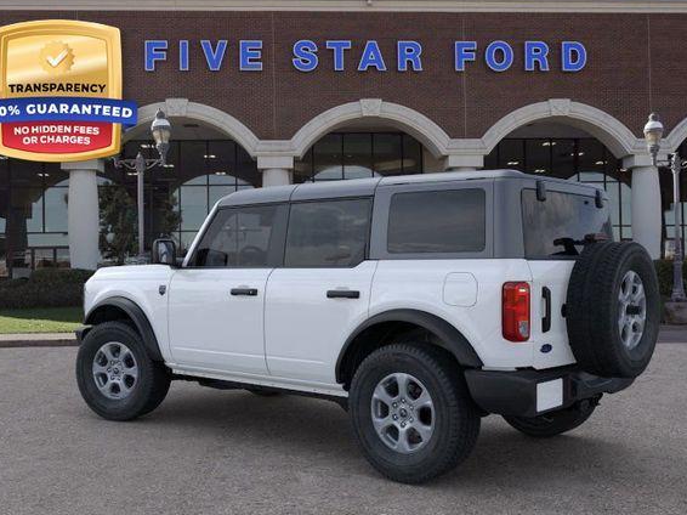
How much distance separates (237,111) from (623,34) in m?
13.4

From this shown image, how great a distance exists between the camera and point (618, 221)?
3182cm

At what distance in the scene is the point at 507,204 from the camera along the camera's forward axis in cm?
447

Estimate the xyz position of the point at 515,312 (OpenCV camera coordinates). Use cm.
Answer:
(107, 34, 424)

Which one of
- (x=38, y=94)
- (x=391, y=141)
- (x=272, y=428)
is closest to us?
(x=272, y=428)

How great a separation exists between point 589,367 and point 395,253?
1.53 m

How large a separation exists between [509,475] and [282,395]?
137 inches

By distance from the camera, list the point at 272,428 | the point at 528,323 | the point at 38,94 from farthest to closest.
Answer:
the point at 38,94 → the point at 272,428 → the point at 528,323

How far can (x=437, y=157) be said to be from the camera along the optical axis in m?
23.8

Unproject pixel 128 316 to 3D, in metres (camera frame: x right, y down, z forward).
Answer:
(-2.13, 0.58, 6.82)

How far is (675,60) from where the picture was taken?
916 inches

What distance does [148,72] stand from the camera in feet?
75.2

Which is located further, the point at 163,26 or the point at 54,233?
the point at 54,233

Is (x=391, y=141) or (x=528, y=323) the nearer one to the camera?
(x=528, y=323)

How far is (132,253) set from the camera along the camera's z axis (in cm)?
2807

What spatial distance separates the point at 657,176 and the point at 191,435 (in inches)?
840

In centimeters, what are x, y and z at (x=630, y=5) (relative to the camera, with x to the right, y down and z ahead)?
(980, -860, 2323)

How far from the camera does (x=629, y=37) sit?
23.3 metres

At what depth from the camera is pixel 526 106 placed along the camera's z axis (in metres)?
23.2

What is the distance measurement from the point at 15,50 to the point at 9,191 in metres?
10.6

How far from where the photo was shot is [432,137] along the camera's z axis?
22.9 m

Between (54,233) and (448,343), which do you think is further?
(54,233)

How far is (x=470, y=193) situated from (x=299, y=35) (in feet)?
65.3
